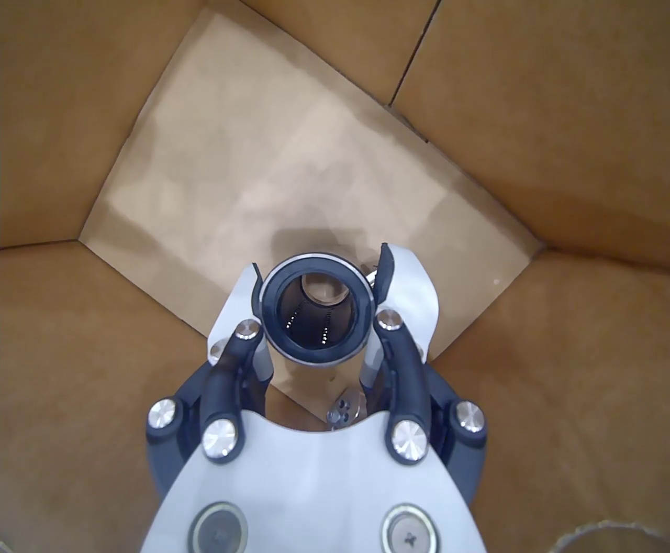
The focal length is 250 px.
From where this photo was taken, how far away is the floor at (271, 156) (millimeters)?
166

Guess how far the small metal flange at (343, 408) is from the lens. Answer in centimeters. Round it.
19

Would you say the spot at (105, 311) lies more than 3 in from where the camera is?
Yes

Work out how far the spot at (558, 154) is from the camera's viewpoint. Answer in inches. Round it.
4

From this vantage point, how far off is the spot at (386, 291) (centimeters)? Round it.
9

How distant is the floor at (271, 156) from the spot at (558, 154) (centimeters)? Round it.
15

